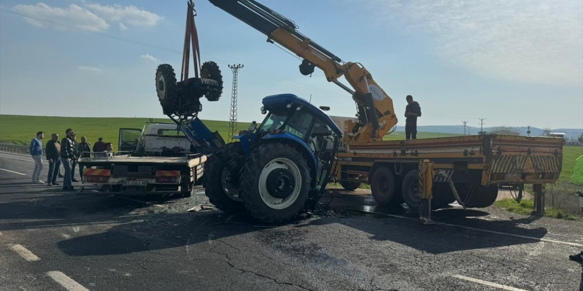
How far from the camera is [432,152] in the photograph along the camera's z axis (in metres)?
9.14

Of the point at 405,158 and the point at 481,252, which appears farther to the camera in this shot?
the point at 405,158

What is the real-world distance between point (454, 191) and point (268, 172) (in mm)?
3778

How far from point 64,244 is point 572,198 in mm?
11777

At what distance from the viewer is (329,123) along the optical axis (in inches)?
340

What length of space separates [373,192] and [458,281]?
615 cm

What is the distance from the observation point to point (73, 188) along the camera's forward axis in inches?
508

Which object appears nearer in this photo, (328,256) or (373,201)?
(328,256)

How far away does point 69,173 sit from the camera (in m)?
12.6

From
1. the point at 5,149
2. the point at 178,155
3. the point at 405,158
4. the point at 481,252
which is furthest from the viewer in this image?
the point at 5,149

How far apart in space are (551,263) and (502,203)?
225 inches

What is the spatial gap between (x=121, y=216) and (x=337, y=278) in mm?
5201

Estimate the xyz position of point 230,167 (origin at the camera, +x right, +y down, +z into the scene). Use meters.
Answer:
(-1.15, 0.41, 8.23)

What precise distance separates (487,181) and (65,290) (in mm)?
6904

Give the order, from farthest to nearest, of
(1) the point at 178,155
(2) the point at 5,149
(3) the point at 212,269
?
(2) the point at 5,149
(1) the point at 178,155
(3) the point at 212,269

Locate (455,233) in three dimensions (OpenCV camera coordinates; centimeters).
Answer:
(272, 146, 727)

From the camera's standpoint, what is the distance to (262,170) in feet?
24.7

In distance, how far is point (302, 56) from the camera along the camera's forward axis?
13.2 m

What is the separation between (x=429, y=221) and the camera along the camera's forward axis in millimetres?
8016

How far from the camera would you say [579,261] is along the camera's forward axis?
553 cm

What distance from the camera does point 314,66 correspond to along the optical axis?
13578 millimetres

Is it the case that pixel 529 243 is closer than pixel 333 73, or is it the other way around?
pixel 529 243

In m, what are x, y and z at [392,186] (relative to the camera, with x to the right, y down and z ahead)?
(2.35, 0.96, 10.21)
